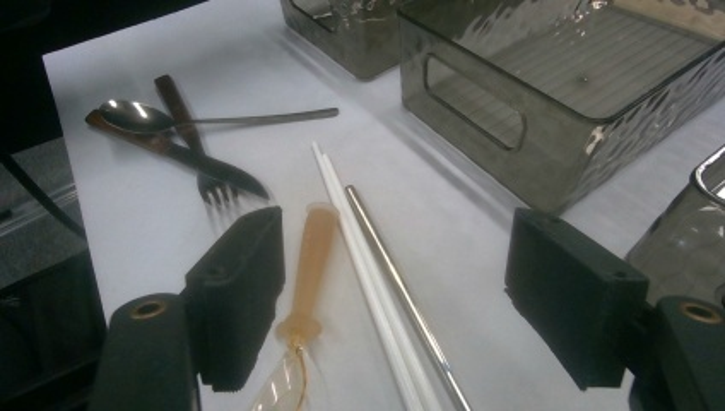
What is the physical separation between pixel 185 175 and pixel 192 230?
0.180ft

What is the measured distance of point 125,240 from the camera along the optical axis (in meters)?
0.246

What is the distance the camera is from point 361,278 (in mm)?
212

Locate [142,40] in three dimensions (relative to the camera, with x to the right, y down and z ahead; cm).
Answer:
(-24.6, -18.5, 41.4)

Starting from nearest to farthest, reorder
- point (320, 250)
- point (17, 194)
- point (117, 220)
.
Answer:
point (320, 250), point (117, 220), point (17, 194)

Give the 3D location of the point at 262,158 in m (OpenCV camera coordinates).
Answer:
(-0.075, -0.036, 0.282)

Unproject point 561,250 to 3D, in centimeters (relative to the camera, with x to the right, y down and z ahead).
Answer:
(4.2, 1.0, 7.8)

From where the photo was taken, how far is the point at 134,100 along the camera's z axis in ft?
1.130

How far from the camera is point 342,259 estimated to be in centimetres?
22.2

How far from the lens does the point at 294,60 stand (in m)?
0.360

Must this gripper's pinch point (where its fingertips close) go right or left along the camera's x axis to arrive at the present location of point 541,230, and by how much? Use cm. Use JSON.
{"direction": "right", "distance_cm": 3.2}

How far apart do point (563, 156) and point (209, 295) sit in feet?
0.594

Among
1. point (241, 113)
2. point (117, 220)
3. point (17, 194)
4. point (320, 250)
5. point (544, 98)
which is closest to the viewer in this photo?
point (544, 98)

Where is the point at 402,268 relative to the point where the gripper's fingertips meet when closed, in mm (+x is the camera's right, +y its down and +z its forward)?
(15, 29, 102)

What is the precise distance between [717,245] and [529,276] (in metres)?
0.110

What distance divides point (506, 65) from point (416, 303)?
0.230 m

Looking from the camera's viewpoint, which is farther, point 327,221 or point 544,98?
point 327,221

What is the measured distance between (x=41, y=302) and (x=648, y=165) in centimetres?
45.0

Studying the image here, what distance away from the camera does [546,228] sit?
3.36 inches

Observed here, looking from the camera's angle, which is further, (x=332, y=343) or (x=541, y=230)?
(x=332, y=343)

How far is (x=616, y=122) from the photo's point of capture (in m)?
0.169

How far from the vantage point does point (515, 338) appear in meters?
0.185

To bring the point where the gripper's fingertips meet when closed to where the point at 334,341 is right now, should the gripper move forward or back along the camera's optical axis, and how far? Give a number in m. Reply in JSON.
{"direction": "forward", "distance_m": 0.080}

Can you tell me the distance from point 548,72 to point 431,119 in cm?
11.9

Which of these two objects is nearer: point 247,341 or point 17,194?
point 247,341

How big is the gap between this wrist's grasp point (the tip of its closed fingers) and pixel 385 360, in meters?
0.101

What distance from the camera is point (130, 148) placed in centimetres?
30.4
